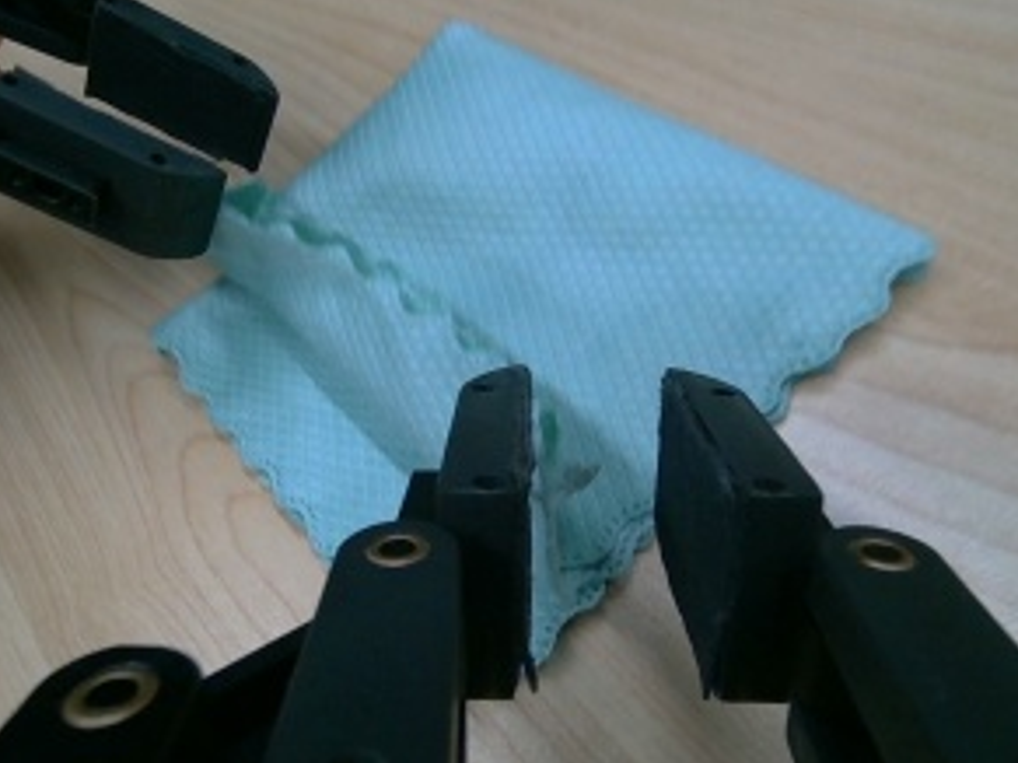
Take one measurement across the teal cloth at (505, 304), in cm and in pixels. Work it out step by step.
Physical size: about 11.8 cm
Edge pixels: (299, 516), (681, 126)
Size in pixels = sqrt((681 - 299)^2 + (516 - 126)^2) = 546 px
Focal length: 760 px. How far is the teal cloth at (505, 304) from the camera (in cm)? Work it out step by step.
Distance = focal length * physical size / size in pixels = 760 * 11.8 / 546 = 16.4 cm
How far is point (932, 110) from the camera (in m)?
0.171
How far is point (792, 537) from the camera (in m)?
0.070
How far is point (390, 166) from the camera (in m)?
0.186
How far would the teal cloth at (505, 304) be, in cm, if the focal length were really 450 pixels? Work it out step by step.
Distance = focal length * physical size / size in pixels = 450 * 11.8 / 546 = 9.7 cm
